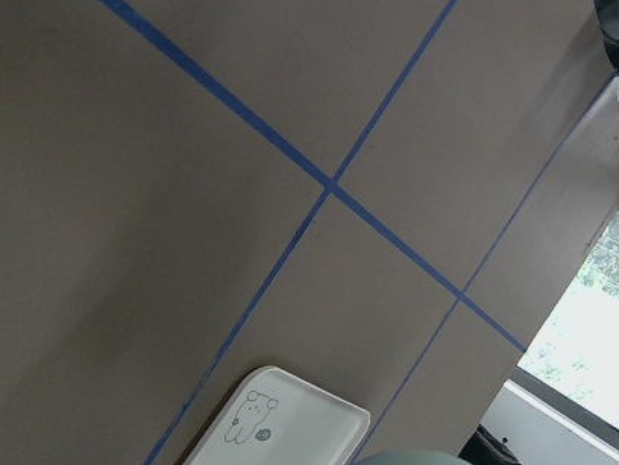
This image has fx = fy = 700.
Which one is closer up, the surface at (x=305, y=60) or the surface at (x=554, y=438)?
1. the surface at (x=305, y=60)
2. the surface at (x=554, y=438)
1
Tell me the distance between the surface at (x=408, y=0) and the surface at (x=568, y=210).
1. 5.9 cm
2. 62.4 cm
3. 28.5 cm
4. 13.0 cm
2
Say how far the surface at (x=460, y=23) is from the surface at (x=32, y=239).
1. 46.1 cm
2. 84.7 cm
1
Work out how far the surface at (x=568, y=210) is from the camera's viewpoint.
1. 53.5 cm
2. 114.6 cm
2
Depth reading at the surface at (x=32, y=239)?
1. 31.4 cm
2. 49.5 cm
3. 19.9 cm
2
